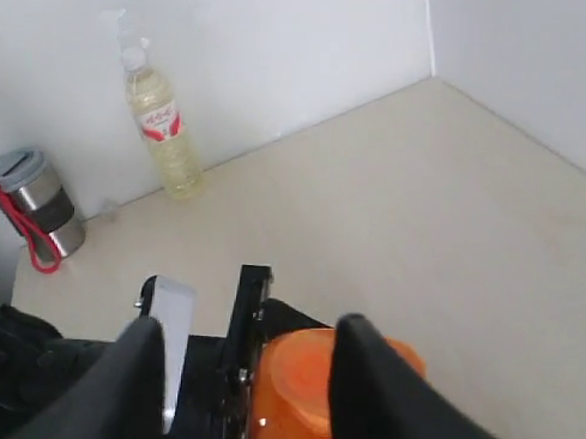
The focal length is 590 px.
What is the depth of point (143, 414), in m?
0.097
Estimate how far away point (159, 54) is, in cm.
81.2
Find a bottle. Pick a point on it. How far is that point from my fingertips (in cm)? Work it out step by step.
Where the fingertips would meet: at (248, 359), depth ≈ 12.0 cm
Bottle: at (165, 137), depth ≈ 82.2 cm
Ahead = object depth − fingertip depth = 82.2 − 12.0 = 70.2 cm
Right of the fingertips ≈ -11.8 cm
Down from the fingertips ≈ -12.2 cm
Straight-line distance = √(ahead² + right² + down²) = √(70.2² + (-11.8)² + (-12.2)²) = 72.2 cm
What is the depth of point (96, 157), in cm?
87.5
